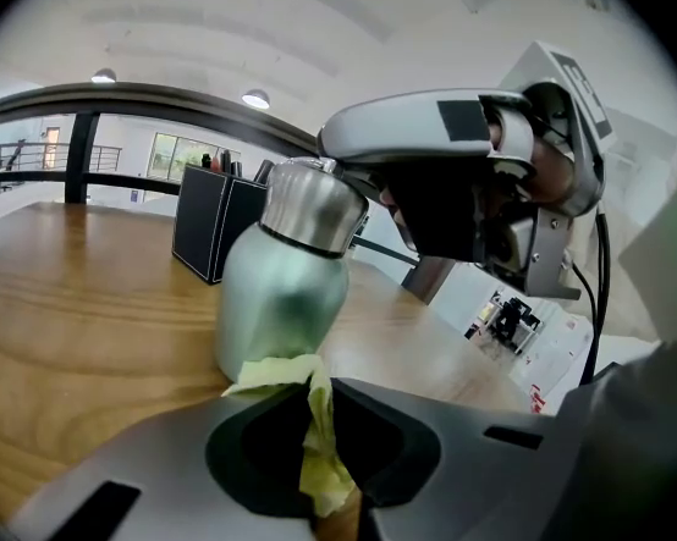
From the camera, how far is point <181, 395>? Use meters. ~0.072 m
Of point <495, 260> and point <391, 145>, which has the smaller depth? Point <391, 145>
Compare the depth of point <353, 161> and point <383, 409>; which is closer to the camera? Point <383, 409>
